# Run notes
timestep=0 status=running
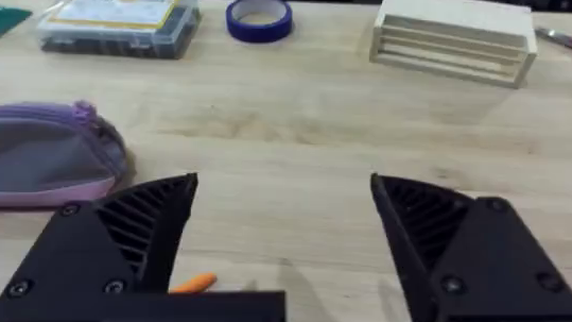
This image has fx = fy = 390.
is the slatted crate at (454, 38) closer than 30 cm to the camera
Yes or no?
no
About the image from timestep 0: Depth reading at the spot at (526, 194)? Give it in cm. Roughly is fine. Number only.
37
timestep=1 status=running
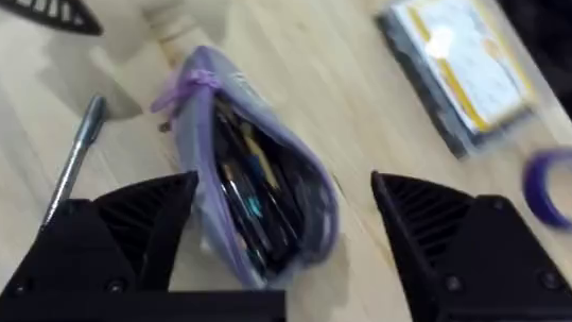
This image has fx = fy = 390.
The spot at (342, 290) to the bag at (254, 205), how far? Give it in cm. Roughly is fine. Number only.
12
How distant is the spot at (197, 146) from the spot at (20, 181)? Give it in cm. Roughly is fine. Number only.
18
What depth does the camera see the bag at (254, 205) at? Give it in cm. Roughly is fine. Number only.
36
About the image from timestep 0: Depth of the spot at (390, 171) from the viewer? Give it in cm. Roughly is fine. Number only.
39
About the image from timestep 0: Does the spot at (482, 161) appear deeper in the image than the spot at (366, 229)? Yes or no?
yes
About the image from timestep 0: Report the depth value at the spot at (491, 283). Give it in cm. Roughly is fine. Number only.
11
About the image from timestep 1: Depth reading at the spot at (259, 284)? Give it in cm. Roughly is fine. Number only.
29
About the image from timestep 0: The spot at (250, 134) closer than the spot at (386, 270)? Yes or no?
no
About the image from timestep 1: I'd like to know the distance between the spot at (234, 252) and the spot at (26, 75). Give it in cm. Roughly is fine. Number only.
25
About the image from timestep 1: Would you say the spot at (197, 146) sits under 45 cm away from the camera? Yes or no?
yes
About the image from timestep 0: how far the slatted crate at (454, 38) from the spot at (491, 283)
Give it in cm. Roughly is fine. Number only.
44
